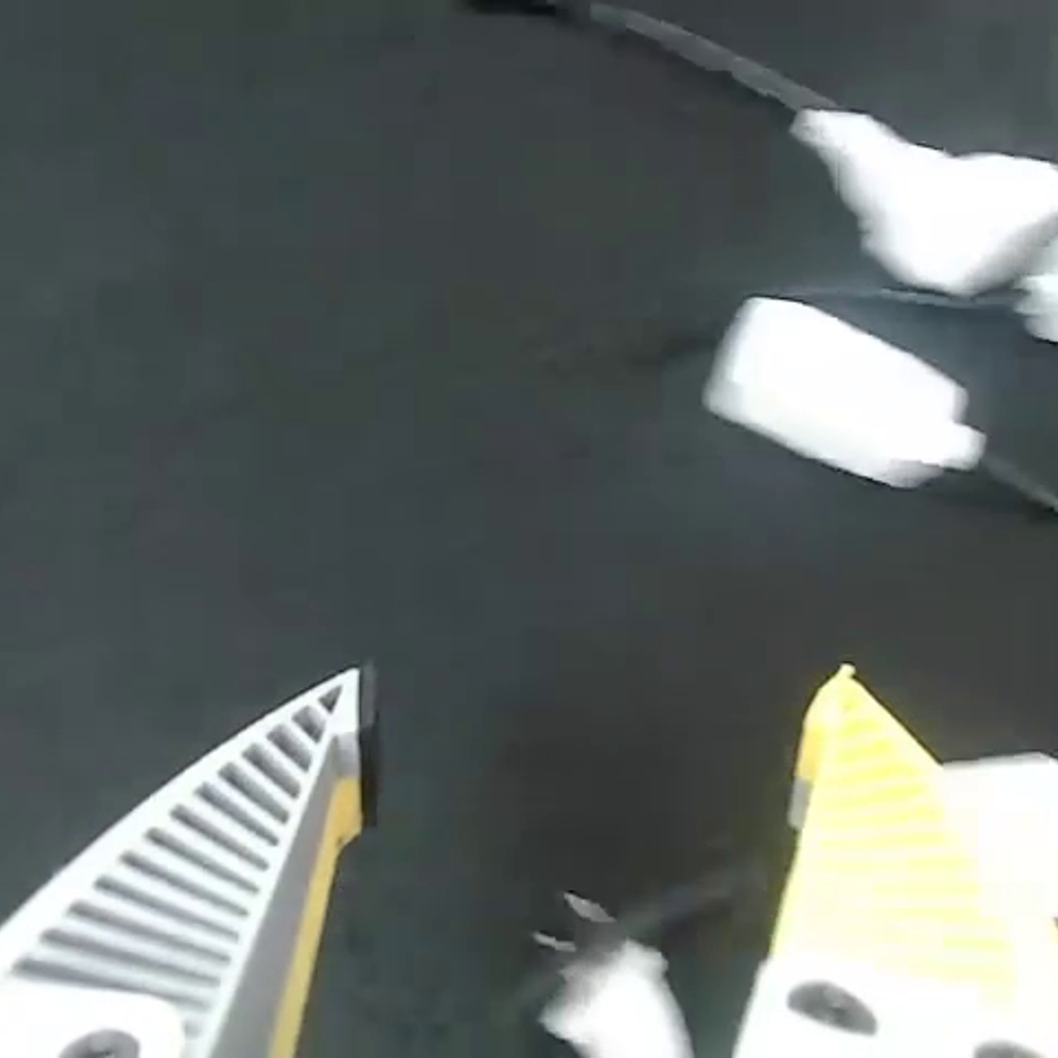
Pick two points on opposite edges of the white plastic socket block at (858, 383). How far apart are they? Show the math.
True size ≈ 3.3 cm
Opposite edges: (822, 459), (879, 339)
Size in pixels = √((879 − 822)² + (459 − 339)²) = 133 px
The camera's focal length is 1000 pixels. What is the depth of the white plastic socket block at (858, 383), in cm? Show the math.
Distance = focal length × true size / size in pixels = 1000 × 3.3 / 133 = 24.8 cm
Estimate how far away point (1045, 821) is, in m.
0.229
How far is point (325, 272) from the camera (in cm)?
26.0
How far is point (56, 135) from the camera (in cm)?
26.0
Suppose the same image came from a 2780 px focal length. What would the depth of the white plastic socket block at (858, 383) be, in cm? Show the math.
Distance = focal length × true size / size in pixels = 2780 × 3.3 / 133 = 69.0 cm
